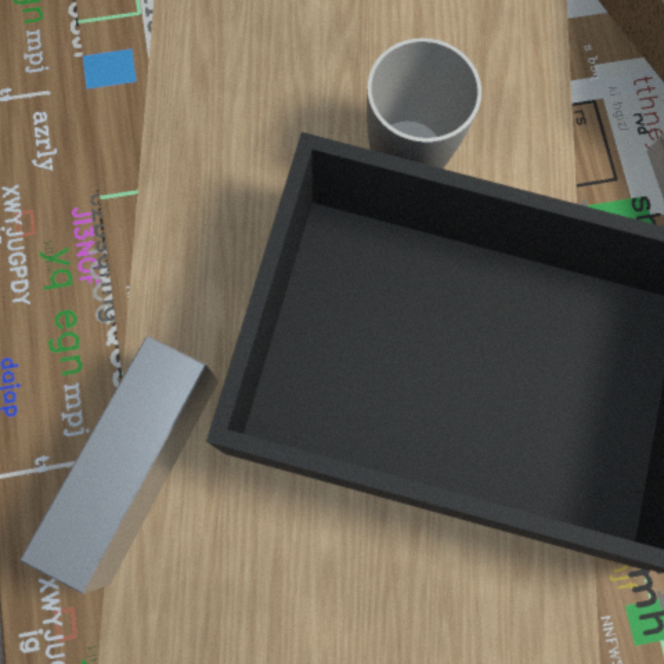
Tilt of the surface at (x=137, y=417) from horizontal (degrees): 0
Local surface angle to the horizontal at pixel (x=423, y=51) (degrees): 88
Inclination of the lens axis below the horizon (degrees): 77
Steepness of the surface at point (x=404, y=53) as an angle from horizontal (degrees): 88
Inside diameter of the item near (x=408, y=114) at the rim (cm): 5.4
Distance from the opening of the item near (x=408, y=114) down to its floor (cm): 7.2
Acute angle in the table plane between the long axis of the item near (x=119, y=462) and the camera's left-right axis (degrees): 64
